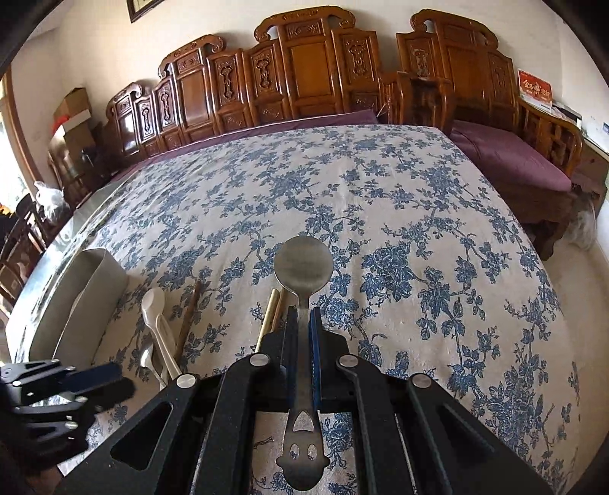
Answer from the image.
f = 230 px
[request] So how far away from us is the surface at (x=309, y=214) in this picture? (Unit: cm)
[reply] 27.8 centimetres
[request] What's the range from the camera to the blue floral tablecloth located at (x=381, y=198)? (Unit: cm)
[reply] 27.7 centimetres
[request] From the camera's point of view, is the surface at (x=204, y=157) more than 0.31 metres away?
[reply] yes
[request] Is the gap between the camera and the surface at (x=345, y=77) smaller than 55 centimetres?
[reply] no
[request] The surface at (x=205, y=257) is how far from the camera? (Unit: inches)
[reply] 10.2 inches
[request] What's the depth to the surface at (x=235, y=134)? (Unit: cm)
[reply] 106.0 centimetres
